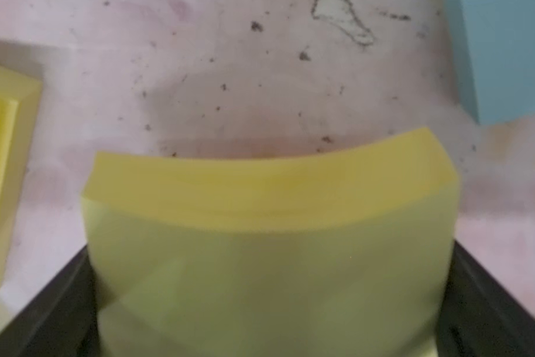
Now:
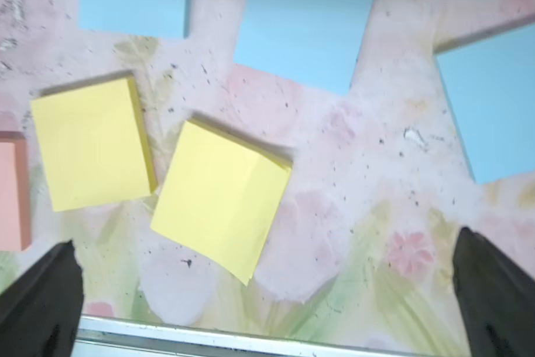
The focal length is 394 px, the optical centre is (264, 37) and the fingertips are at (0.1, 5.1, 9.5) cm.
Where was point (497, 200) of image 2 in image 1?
[509, 150]
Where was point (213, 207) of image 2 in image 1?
out of view
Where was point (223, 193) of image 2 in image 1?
out of view
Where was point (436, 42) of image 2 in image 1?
out of view
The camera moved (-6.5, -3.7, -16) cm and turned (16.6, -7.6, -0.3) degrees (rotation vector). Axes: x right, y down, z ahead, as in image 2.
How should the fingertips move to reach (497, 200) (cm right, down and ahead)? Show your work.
In image 1: (509, 150)
Lens distortion: small
Without the rotation = (509, 150) rotated by (-16.6, 7.6, 0.3) degrees = (634, 313)
Disparity in x = 634 - 497 = 137 px
Pixels from centre = 634 - 264 = 370 px
Depth = (focal length × move right - pixels from centre × move ahead) / disparity = (394 × (-6.5) - 370 × (-16)) / 137 = (-2561 - (-5920)) / 137 = 3359 / 137 = 24.5 cm
Right of the camera ≈ 14.5 cm
Down from the camera ≈ 9.5 cm
From the fingertips = (right, down, depth) - fingertips = (14.5, 9.5, 24.5) - (0.1, 5.1, 9.5) = (14.4, 4.4, 15.0) cm
Would the fingertips close on that exact spot? no
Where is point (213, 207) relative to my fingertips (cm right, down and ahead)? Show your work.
In image 1: out of view, so can't triangulate
Depth ≈ 26.4 cm
Right of the camera ≈ -3.4 cm
Down from the camera ≈ 10.7 cm
From the fingertips = (right, down, depth) - fingertips = (-3.4, 10.7, 26.4) - (0.1, 5.1, 9.5) = (-3.5, 5.6, 16.9) cm
Would the fingertips close on that exact spot? no
